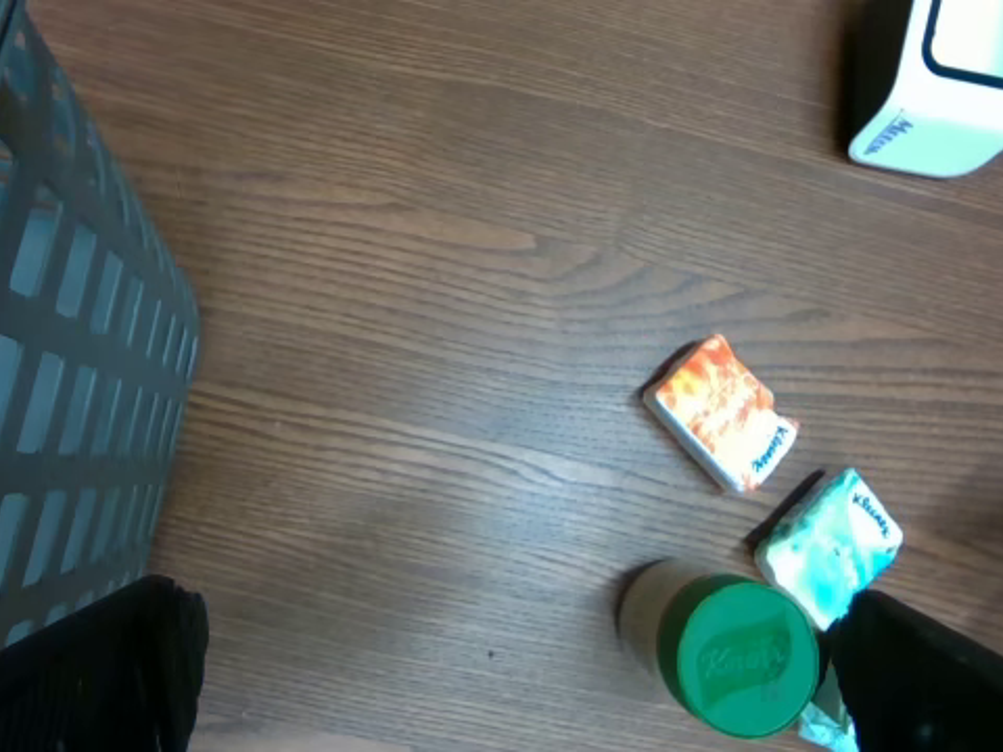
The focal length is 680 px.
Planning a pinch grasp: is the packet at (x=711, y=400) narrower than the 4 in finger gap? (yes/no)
yes
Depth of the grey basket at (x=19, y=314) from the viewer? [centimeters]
15.5 cm
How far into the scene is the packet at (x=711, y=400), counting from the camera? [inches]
14.4 in
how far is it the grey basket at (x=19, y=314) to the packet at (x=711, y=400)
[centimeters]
30.6 cm
